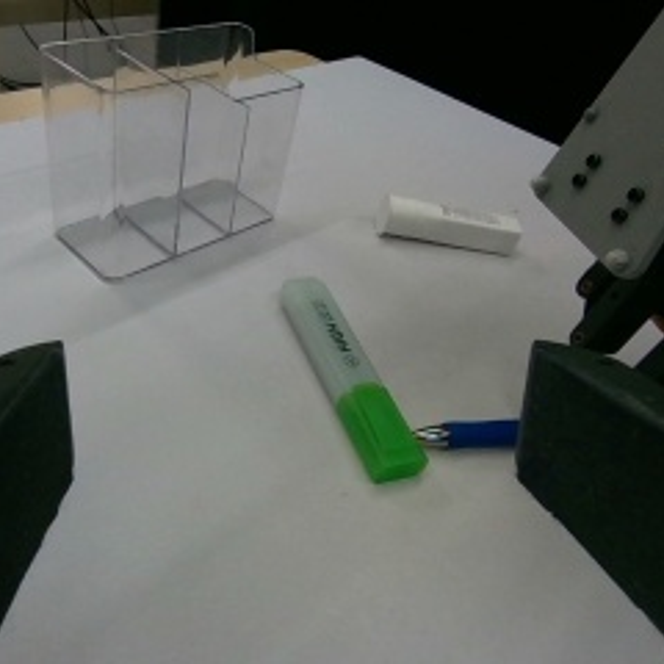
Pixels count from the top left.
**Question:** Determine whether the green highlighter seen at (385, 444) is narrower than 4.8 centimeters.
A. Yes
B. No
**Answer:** A. Yes

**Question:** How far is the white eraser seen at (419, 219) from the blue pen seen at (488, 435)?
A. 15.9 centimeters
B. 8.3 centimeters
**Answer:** A. 15.9 centimeters

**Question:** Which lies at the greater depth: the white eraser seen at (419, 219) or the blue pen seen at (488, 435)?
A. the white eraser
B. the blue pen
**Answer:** A. the white eraser

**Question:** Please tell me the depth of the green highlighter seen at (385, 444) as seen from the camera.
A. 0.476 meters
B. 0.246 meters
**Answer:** B. 0.246 meters

